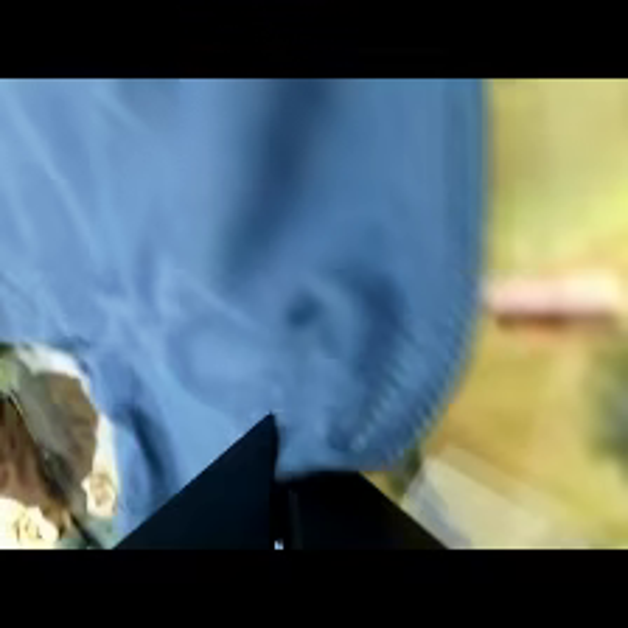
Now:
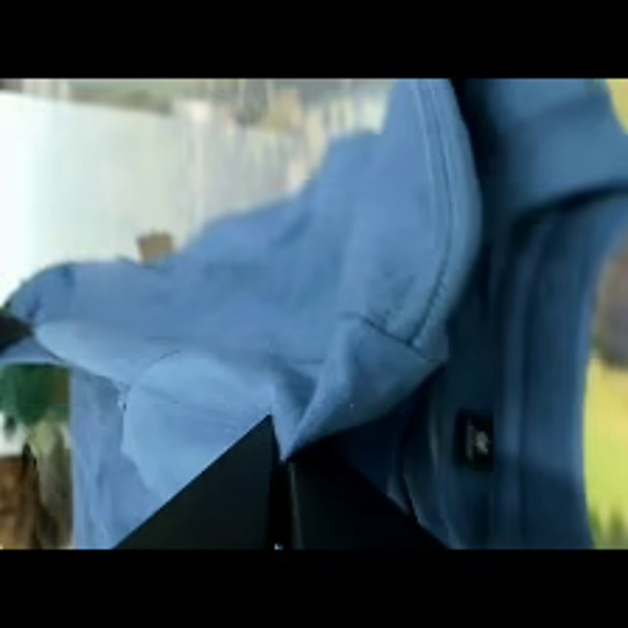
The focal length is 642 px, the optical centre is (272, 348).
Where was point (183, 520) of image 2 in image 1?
on the gripper
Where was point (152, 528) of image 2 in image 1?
on the gripper
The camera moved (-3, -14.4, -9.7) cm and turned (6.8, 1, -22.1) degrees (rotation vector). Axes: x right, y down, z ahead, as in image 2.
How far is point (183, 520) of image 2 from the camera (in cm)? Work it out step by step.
Match in image 1: it moves with the camera, so can't triangulate
Estimated depth ≈ 13.1 cm
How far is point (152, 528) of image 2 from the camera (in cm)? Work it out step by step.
Match in image 1: it moves with the camera, so can't triangulate
Estimated depth ≈ 12.9 cm
